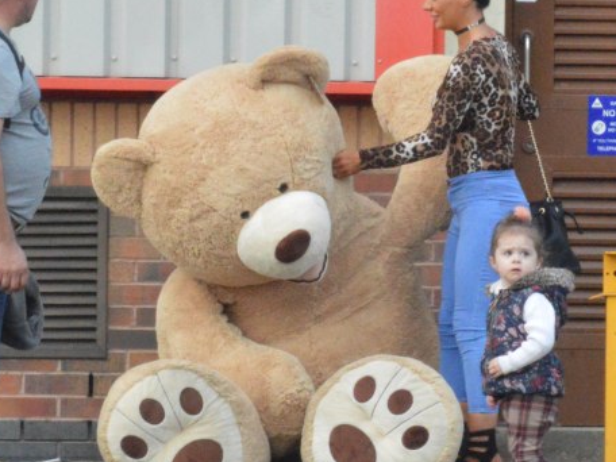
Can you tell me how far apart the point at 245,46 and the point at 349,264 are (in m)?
1.78

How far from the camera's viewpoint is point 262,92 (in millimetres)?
12673

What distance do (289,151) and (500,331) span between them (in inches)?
49.7

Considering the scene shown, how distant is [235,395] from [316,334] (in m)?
0.86

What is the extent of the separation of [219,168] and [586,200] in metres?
3.39

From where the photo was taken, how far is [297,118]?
12617 millimetres

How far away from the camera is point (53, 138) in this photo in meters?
14.9

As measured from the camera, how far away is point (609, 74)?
15262 mm

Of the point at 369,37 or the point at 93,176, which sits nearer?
the point at 93,176

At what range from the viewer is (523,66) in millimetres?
15137

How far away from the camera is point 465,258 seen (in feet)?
41.9

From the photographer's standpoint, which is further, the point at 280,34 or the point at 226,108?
the point at 280,34

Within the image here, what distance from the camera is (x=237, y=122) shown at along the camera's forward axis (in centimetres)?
1246

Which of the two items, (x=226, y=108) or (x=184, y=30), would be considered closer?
(x=226, y=108)

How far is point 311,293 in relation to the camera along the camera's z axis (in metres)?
13.2

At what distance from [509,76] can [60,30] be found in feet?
8.87

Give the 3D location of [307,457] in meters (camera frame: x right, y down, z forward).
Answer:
(0.00, 0.86, 12.55)

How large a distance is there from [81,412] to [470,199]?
115 inches

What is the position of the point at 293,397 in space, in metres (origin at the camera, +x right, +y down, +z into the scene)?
(-0.05, 0.64, 12.70)

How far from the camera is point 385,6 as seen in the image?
48.6ft

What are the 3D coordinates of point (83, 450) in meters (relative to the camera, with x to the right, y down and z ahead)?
(-1.01, 0.99, 14.97)
